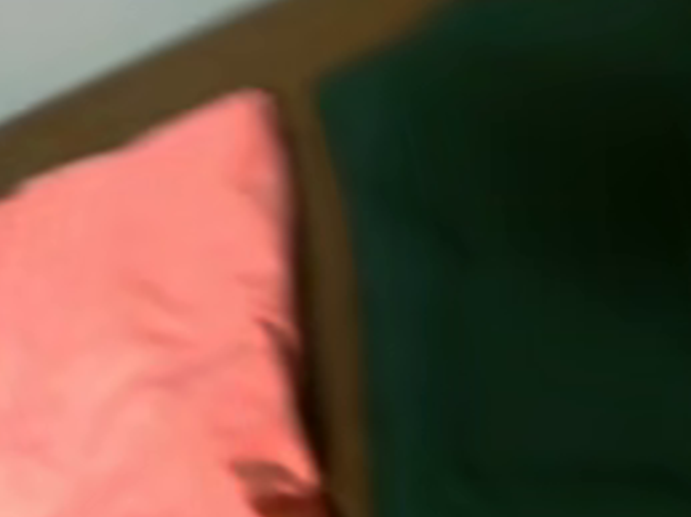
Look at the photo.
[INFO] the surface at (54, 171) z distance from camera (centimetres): 46.8
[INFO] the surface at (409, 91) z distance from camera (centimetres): 36.1
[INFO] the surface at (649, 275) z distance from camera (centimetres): 31.2
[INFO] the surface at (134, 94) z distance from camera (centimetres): 49.2
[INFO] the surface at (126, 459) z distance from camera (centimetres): 36.4
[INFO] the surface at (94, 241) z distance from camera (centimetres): 42.5
